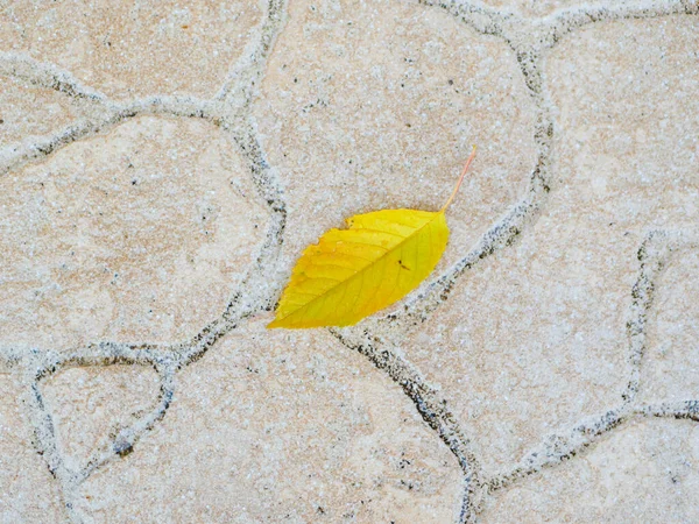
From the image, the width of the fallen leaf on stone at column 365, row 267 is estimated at 37 mm.
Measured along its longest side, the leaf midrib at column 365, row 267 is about 83 mm.
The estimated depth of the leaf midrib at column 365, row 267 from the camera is 442 mm.
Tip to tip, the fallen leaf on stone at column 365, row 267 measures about 112 mm.
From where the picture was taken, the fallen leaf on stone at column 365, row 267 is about 442 mm away.
